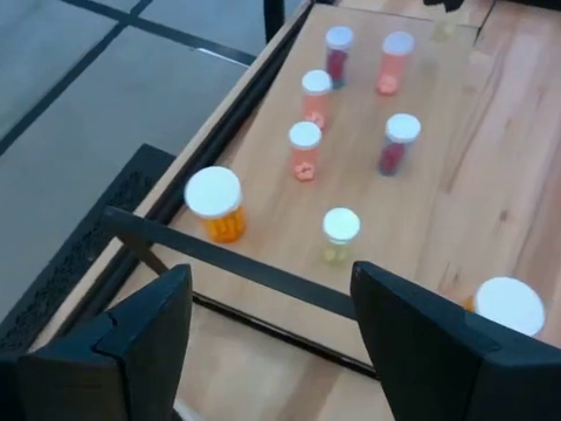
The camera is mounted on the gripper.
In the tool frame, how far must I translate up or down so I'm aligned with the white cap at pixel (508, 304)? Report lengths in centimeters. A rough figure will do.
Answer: The gripper should go 10 centimeters down.
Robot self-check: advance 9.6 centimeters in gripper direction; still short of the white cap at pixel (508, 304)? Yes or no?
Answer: yes
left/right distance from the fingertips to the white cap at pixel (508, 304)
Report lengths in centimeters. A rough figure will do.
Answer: About 19 centimeters to the right, I think.
